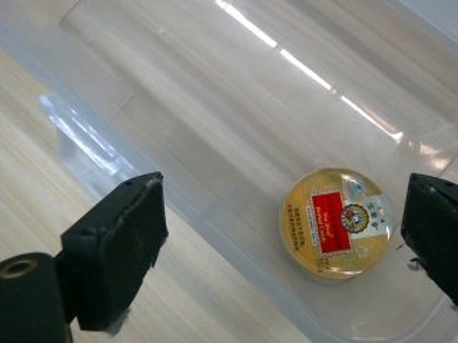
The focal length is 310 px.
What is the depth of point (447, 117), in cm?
23.0
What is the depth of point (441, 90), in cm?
23.2
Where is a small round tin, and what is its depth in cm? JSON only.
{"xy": [337, 222], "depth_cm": 19.3}
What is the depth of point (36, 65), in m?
0.249
